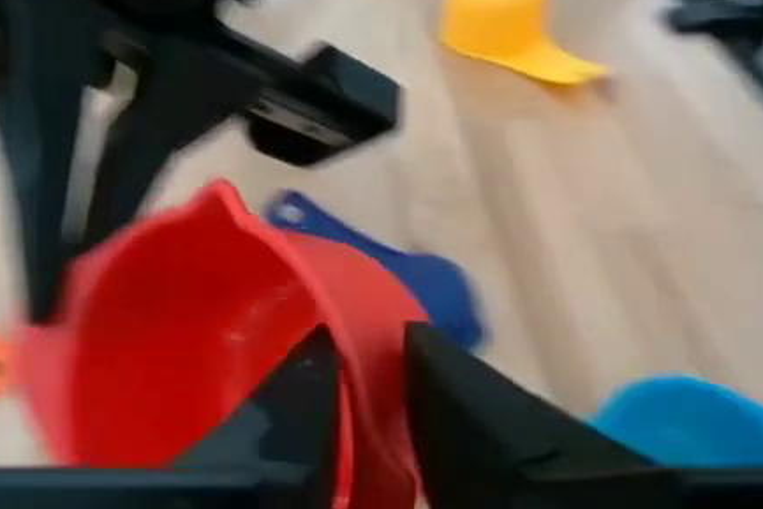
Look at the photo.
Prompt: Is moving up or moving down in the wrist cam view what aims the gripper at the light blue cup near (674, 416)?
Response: Down

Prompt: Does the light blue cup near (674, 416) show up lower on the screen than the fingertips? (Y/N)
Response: Y

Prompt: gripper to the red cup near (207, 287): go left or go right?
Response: Left

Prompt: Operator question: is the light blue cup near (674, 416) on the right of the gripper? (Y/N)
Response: Y

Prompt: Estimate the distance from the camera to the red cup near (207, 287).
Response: About 0.149 meters

